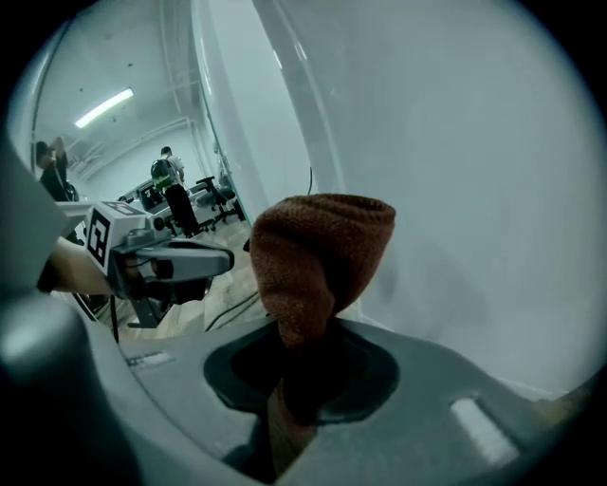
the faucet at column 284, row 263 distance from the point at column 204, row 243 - Not in the image.
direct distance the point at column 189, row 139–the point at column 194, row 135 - 0.192m.
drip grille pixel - Not in this picture.
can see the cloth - True.
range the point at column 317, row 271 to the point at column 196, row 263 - 0.127m.
